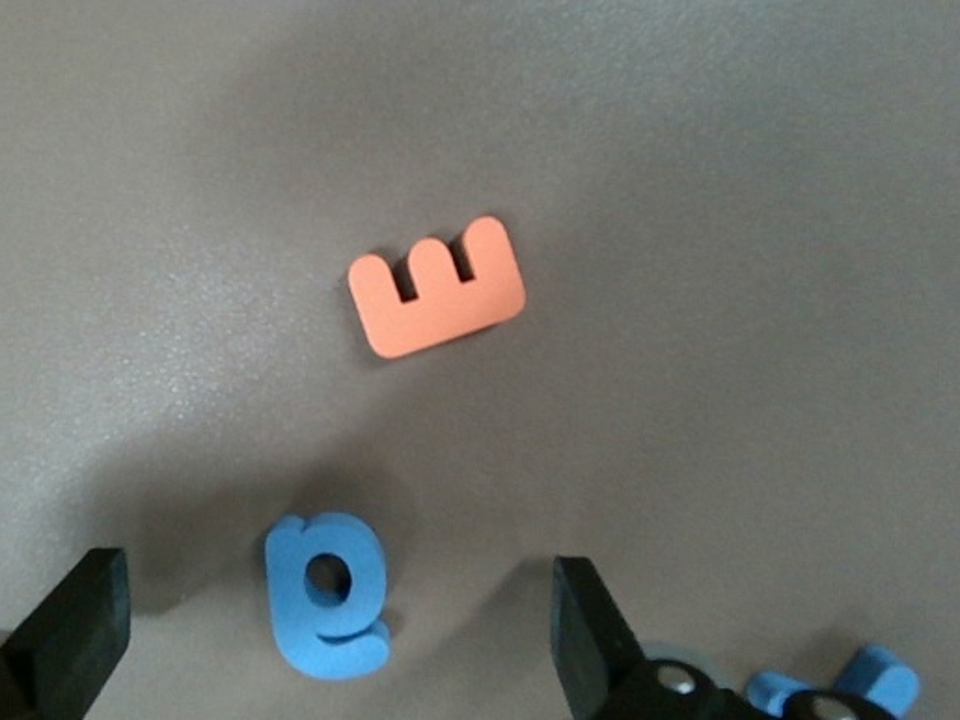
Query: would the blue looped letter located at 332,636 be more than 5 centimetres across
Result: no
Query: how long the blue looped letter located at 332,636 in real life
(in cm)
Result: 3.4
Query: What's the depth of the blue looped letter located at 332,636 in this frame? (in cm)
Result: 15.0
